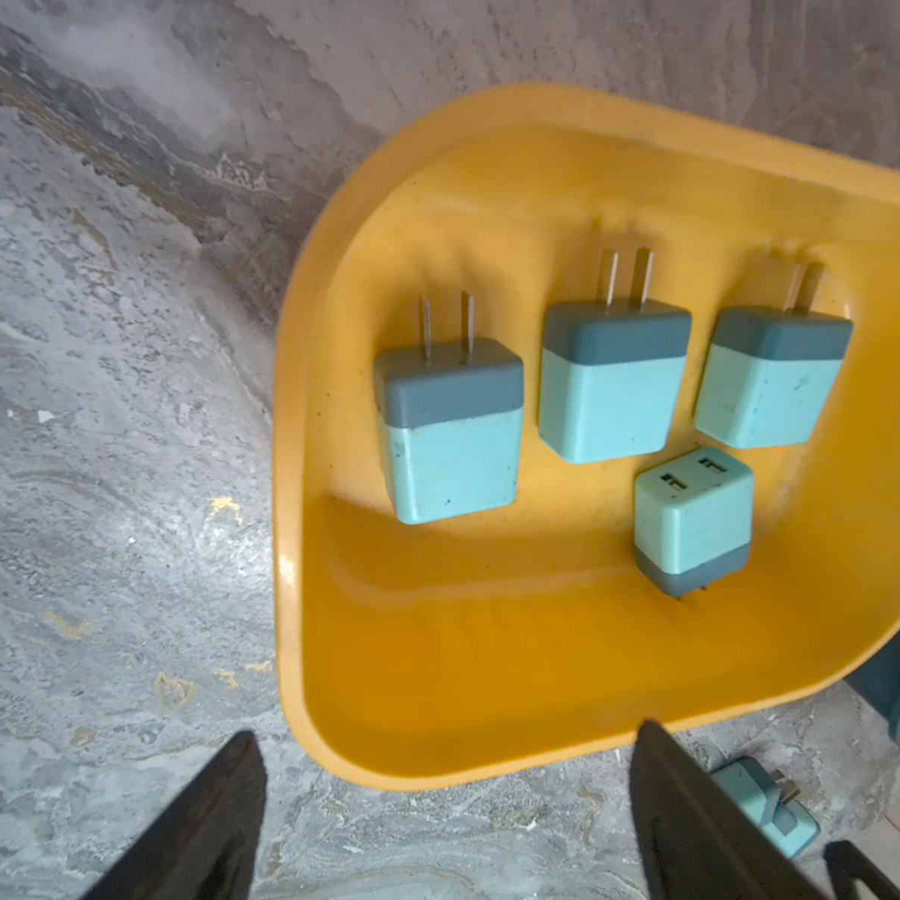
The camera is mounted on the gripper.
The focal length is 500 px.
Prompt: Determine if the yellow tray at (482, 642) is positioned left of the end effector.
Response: No.

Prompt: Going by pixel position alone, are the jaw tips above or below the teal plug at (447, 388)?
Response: Below.

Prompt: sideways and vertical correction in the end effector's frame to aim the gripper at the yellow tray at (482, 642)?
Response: 1.3 centimetres right / 5.5 centimetres down.

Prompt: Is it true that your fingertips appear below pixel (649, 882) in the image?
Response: No.

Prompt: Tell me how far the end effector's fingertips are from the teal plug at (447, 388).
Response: 8.2 centimetres.

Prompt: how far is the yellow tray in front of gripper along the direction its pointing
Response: 7.8 centimetres.

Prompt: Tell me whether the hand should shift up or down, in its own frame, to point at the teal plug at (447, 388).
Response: Up.

